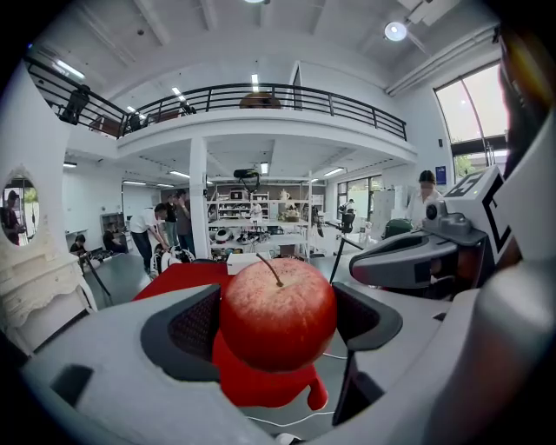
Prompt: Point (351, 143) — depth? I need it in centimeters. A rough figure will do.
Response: 230

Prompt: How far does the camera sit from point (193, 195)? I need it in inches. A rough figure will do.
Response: 83

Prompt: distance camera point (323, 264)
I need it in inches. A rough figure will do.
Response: 95

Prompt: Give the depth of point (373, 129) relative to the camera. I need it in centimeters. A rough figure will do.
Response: 220

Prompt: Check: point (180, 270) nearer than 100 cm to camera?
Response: Yes

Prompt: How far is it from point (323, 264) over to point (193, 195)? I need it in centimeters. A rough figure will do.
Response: 276

